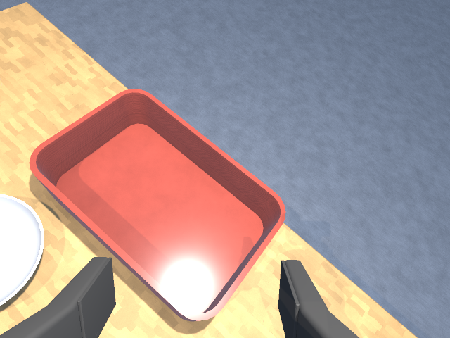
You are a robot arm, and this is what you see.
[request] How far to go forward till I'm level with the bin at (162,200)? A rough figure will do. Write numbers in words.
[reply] two hundred eighty-four millimetres
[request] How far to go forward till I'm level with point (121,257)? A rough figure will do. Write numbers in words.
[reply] one hundred sixty-seven millimetres
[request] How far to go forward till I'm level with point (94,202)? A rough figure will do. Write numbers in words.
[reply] two hundred sixty-five millimetres
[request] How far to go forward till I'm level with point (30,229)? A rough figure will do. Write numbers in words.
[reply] two hundred twenty millimetres
